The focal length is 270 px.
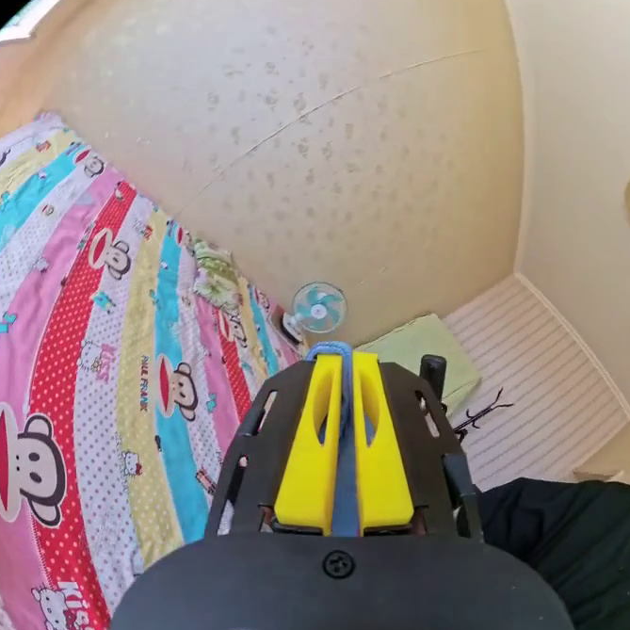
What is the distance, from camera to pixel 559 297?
6.920 ft

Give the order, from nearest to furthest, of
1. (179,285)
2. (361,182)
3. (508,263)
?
(179,285)
(361,182)
(508,263)

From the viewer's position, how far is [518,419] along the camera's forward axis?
1.89 meters

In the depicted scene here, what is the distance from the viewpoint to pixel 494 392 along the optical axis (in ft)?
6.94

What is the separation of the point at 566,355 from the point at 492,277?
3.941ft

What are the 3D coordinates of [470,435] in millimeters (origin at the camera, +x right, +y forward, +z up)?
(1435, 2007, -1094)

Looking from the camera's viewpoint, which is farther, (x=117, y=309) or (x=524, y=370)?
(x=524, y=370)

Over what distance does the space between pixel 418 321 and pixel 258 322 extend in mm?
1714

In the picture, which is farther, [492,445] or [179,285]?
[492,445]

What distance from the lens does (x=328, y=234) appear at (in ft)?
5.58

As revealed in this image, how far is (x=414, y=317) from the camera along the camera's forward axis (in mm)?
2609

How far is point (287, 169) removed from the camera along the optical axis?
1.36m

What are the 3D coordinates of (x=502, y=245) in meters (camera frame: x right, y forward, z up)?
(1.887, 2.277, 0.797)

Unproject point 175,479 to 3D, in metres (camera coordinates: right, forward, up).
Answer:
(-0.350, 0.512, -0.372)

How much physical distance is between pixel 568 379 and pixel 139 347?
326.2cm

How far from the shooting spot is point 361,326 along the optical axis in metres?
2.41

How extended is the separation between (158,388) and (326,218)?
134.7cm

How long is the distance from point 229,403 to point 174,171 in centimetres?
114.3

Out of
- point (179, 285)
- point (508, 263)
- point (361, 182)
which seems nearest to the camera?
point (179, 285)

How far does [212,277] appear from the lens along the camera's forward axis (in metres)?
1.28

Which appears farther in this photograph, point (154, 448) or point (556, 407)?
point (556, 407)

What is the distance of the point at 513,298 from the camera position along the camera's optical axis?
98.10 inches

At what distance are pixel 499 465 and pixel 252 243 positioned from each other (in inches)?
106.36
